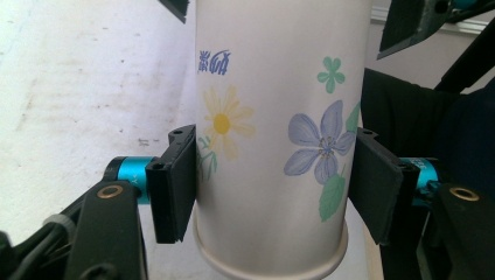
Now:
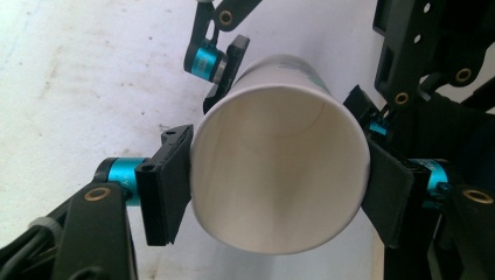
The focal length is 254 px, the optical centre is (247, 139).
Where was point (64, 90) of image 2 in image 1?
[41, 119]
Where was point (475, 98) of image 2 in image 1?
[444, 82]
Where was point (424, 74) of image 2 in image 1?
moved
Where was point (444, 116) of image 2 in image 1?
[416, 100]
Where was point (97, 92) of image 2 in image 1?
[74, 117]
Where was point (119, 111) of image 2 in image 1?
[97, 132]
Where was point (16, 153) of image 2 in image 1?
out of view
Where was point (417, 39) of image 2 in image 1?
moved
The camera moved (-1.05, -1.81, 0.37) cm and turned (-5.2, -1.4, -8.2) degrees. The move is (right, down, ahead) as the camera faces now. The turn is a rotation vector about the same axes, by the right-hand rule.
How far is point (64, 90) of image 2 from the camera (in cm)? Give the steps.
In image 1: (41, 119)
Lens distortion: small
With the camera's turn undone = (41, 119) rotated by (5.2, 1.4, 8.2) degrees = (54, 67)
Disparity in y = 67 - 90 = -23 px
Pixels from centre = 67 - 139 = -72 px
Depth = (focal length * move down - pixels from centre * move ahead) / disparity = (254 * (-1.81) - (-72) * 0.37) / (-23) = (-459.74 - (-26.64)) / (-23) = -433.1 / (-23) = 18.8 cm
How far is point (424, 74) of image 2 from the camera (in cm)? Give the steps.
In image 1: it moved, so can't triangulate
Estimated depth ≈ 10.7 cm
